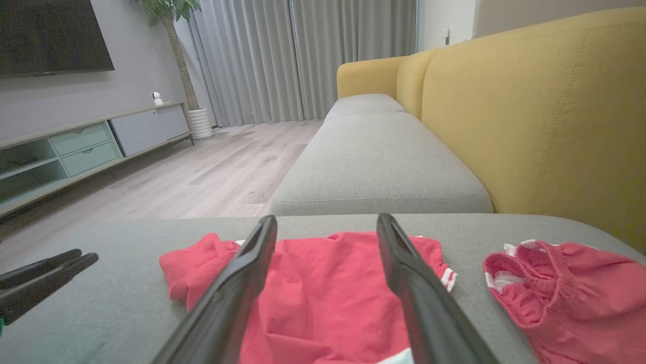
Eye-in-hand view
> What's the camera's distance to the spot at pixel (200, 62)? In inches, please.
roughly 137 inches
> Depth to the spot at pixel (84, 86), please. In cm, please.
roughly 202 centimeters
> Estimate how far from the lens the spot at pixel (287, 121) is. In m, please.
roughly 3.71 meters
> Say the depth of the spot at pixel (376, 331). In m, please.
roughly 0.23 meters
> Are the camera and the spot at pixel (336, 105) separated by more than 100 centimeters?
yes
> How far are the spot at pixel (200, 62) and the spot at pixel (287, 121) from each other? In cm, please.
roughly 145 centimeters
